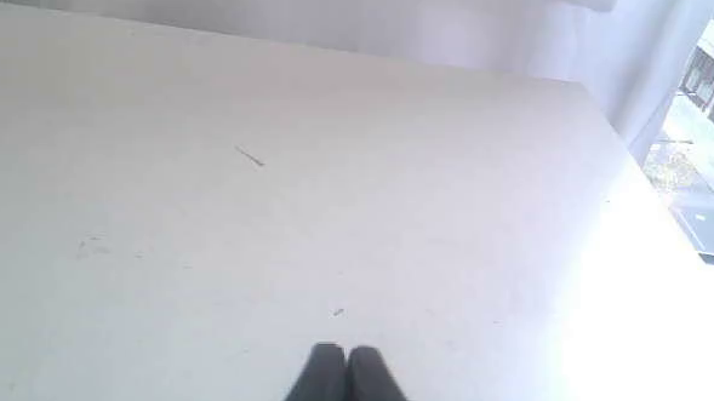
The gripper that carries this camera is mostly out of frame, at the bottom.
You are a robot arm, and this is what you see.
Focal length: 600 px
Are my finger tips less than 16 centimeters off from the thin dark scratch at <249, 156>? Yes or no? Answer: No.
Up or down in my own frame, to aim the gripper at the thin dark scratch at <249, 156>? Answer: Down.
